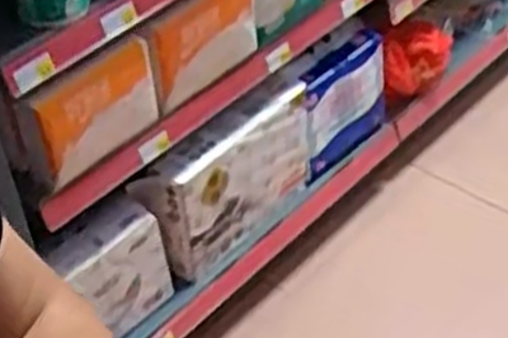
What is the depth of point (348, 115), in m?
1.888
